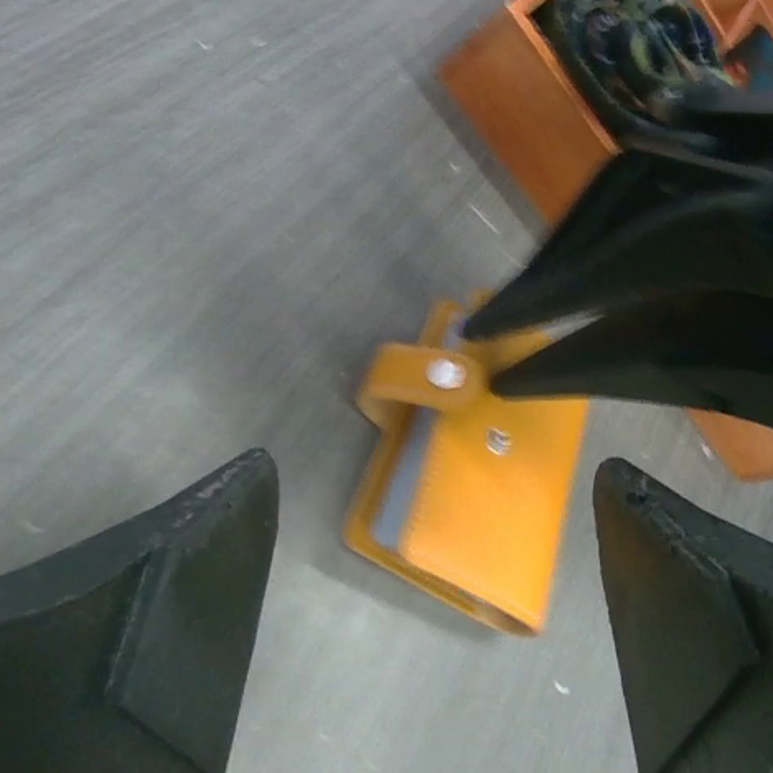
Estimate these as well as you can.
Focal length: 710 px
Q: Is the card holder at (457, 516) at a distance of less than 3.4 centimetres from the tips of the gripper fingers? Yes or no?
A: no
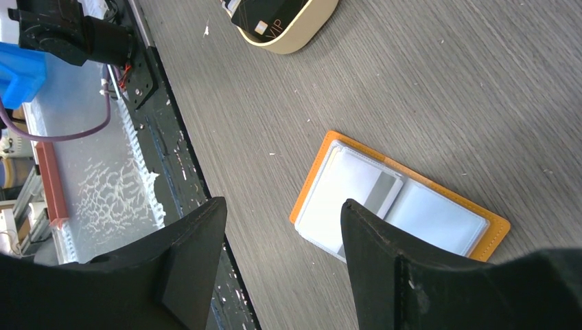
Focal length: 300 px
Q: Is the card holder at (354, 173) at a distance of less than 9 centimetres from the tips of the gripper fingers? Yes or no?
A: no
